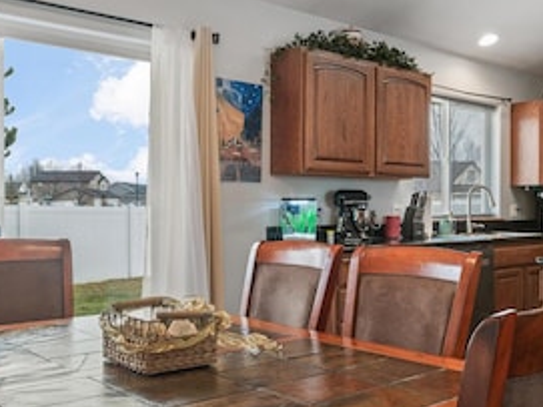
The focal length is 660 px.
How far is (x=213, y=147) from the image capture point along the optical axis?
378 cm

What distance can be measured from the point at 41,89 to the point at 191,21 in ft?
2.92

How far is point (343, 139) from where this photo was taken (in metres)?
4.22

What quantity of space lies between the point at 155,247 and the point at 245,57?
1307 mm

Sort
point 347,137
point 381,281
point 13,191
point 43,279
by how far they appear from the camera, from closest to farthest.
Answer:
point 381,281, point 43,279, point 13,191, point 347,137

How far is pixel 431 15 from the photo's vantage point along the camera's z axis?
4.72 m

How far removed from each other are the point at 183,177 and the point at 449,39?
265cm

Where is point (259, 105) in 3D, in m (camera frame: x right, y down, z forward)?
(-0.05, -0.61, 4.18)

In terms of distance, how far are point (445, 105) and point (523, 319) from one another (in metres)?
5.07

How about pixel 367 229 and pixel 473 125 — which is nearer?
pixel 367 229

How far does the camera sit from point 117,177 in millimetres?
3814

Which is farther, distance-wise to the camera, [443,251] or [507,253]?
[507,253]

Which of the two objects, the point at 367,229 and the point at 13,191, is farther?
the point at 367,229

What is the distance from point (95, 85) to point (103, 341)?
2.23 m

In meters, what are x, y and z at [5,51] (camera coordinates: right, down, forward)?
(-1.24, -0.73, 3.46)

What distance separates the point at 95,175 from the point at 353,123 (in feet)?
5.21

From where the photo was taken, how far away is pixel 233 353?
176 cm

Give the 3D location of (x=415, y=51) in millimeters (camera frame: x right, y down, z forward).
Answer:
(1146, -1203, 5125)

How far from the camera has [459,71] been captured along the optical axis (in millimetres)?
5476

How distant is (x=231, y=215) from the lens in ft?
13.3

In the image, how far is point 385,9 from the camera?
454 centimetres

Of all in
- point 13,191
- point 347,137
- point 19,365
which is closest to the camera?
point 19,365

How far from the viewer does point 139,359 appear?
1.55 metres
